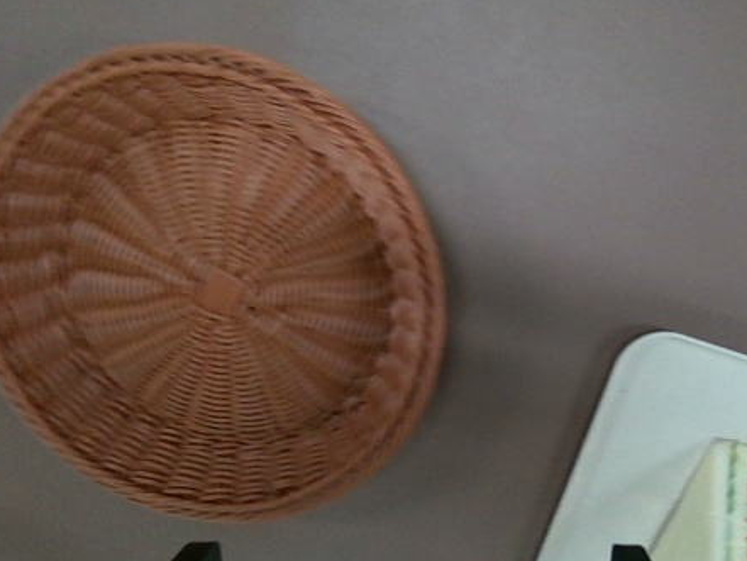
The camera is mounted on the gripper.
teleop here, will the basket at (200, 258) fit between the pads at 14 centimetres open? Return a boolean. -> false
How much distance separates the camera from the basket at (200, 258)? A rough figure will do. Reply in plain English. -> Roughly 42 centimetres from the viewpoint.
